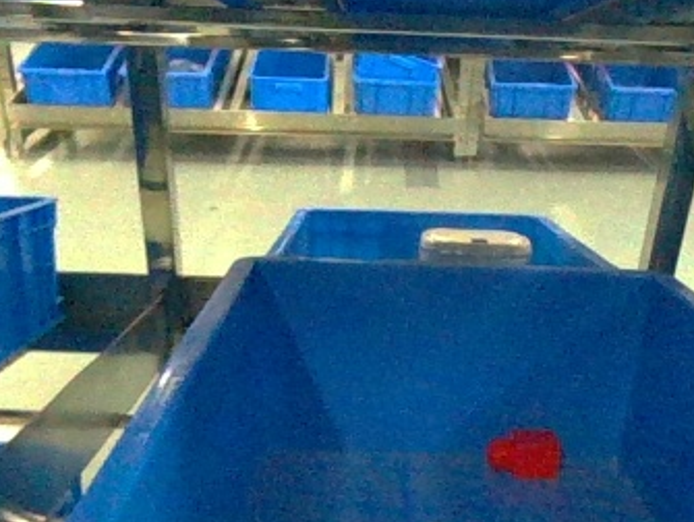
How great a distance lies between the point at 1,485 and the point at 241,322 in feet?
0.723

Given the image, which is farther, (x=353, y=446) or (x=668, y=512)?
(x=353, y=446)

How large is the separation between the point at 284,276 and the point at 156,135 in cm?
43.2

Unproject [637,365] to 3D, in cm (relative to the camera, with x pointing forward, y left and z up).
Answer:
(69.3, -24.8, -8.9)

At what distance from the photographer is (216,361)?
0.500 metres

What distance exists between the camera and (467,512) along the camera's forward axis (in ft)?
2.055

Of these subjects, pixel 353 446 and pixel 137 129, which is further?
pixel 137 129

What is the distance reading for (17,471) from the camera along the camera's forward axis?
635 millimetres

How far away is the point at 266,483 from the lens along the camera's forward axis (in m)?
0.659

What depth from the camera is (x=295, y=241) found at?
3.144 ft

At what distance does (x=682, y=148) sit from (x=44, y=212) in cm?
80.5

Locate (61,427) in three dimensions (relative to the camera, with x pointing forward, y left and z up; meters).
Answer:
(0.726, 0.252, -0.148)

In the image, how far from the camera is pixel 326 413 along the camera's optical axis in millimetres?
711

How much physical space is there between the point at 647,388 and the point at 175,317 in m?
0.653

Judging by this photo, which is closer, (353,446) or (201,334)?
(201,334)

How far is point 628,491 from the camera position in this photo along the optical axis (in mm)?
656

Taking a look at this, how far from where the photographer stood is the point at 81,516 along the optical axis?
0.990 ft

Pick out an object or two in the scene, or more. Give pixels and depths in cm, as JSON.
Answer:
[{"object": "red brick", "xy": [527, 452], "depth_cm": 67.7}]
